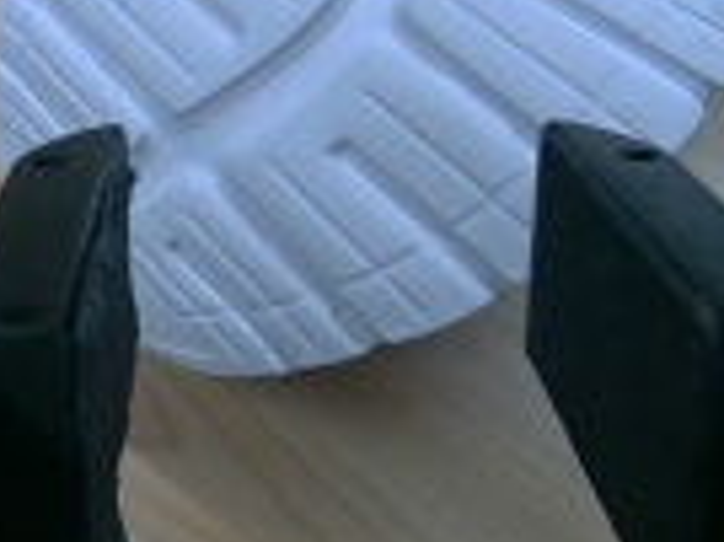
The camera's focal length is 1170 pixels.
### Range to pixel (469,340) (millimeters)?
221 millimeters

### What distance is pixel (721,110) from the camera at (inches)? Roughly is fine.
9 inches

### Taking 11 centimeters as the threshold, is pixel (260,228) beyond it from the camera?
Yes

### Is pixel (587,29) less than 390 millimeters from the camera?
Yes

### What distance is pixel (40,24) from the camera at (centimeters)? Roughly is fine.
17 centimeters

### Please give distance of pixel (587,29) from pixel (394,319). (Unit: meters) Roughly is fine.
0.05 meters

